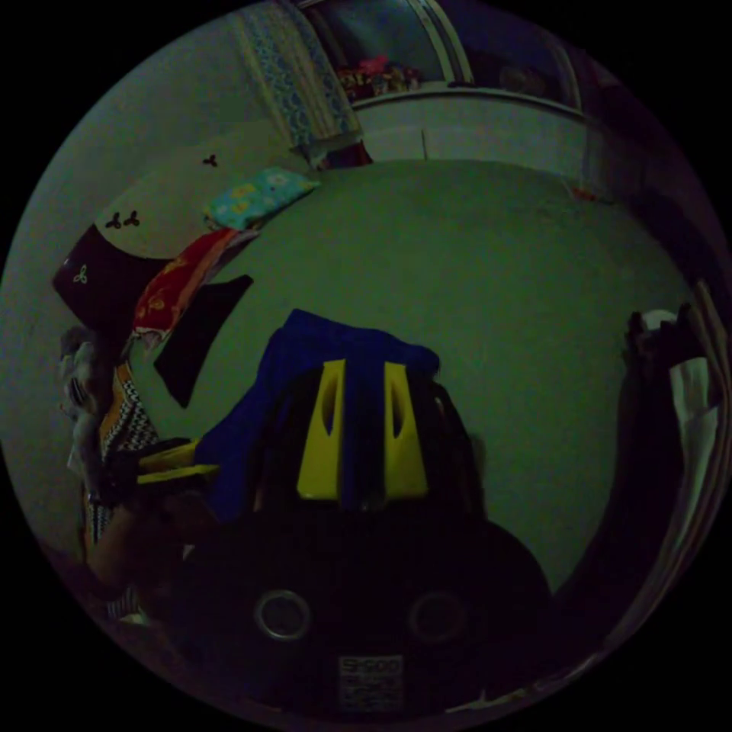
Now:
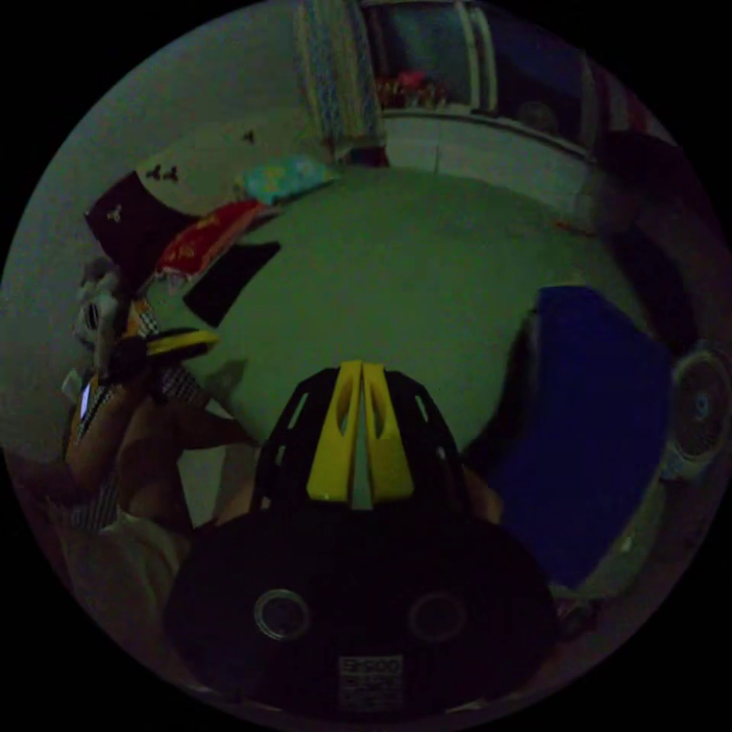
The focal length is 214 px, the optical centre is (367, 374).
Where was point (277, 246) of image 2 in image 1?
[248, 280]
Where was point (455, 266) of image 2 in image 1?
[504, 270]
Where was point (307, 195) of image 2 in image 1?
[286, 211]
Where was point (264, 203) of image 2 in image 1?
[236, 230]
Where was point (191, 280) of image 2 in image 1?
[165, 337]
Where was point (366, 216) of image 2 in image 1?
[356, 218]
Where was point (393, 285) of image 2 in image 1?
[418, 319]
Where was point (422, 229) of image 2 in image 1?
[436, 222]
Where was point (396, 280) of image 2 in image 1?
[421, 308]
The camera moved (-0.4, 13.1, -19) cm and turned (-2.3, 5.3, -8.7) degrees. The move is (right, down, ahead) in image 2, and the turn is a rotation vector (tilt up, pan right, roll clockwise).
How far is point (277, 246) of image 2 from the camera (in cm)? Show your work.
Match in image 1: (248, 280)
Lens distortion: too large to triangulate
Depth ≈ 63.3 cm
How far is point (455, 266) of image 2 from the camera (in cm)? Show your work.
Match in image 1: (504, 270)
Lens distortion: too large to triangulate
Depth ≈ 50.1 cm
